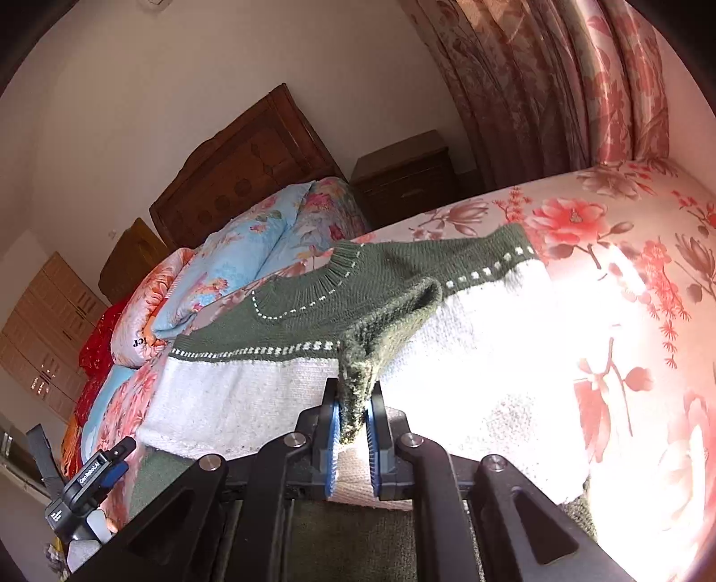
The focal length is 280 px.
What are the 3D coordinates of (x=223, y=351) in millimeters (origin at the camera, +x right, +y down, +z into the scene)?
(-133, 41, 262)

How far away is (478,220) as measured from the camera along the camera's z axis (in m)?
0.232

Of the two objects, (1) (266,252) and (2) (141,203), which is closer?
(1) (266,252)

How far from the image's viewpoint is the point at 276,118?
3.809 ft

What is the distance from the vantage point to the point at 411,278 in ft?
0.621

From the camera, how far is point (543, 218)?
19.1cm

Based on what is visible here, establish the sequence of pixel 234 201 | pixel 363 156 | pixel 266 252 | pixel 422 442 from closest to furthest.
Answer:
pixel 422 442
pixel 266 252
pixel 363 156
pixel 234 201

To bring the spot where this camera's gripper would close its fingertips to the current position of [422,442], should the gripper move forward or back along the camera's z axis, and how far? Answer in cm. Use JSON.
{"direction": "back", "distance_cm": 5.3}

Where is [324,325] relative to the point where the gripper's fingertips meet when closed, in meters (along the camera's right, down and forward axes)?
(-0.023, -0.026, 0.089)

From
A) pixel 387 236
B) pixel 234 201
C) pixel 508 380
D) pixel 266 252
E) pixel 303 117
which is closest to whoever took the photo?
pixel 508 380

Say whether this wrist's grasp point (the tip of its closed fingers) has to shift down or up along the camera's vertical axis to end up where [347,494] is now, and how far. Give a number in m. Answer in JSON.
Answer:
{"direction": "down", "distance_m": 0.059}

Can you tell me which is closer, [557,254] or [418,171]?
[557,254]

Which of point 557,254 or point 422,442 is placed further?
point 557,254

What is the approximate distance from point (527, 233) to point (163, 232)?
7.876 ft

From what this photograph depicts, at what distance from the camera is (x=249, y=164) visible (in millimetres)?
1354

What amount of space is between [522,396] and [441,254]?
0.132 metres

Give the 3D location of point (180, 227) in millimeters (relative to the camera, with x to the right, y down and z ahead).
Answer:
(-1303, -646, 1734)

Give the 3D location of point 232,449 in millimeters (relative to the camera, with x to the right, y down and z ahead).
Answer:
(-87, 100, 170)

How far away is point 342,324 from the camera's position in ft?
0.670

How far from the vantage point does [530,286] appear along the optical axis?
0.426ft

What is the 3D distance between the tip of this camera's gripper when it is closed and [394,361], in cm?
3.8

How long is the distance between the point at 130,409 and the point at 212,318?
0.853 ft

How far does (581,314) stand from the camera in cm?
12.8

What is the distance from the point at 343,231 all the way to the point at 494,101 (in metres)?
0.796

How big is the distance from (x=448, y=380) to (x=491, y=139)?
1042mm

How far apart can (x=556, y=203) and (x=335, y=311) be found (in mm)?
234

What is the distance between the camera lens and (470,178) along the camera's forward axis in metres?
1.233
